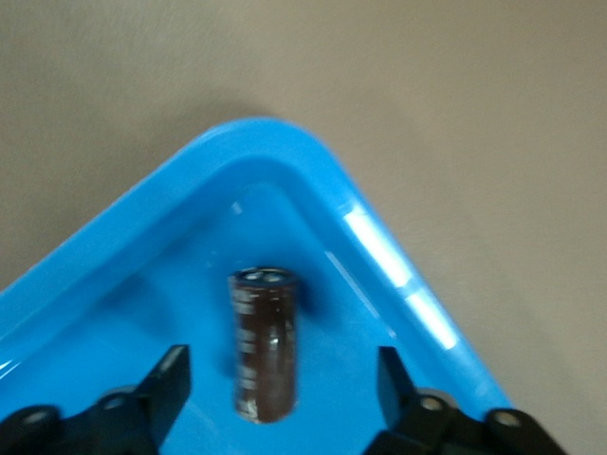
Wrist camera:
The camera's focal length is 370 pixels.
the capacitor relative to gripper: Left by 0.6 cm; up by 2.1 cm; back by 2.1 cm
